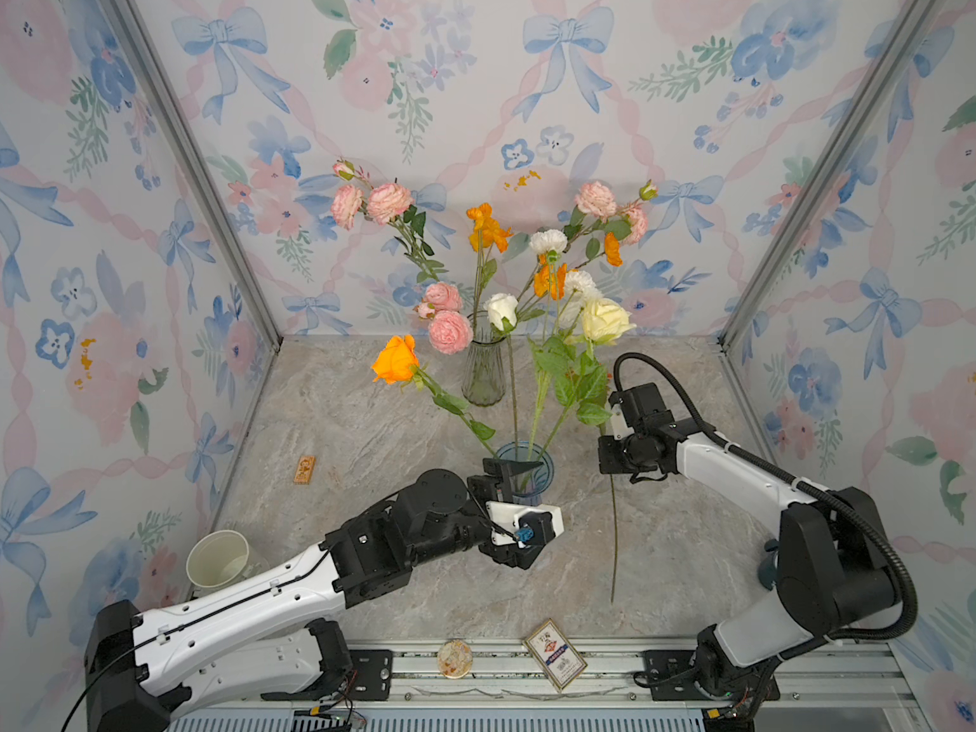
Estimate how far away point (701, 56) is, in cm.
78.8
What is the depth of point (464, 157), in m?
0.922
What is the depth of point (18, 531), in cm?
55.1
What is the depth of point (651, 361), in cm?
71.0
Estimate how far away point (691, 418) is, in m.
0.647
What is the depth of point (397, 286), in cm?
114.7
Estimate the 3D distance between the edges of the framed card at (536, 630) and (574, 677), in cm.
8.6
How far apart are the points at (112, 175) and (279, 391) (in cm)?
51.9
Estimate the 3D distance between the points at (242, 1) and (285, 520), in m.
0.874
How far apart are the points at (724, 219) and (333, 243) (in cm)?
84.9
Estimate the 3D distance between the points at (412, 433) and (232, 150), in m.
0.659
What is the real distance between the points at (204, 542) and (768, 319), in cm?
126.0
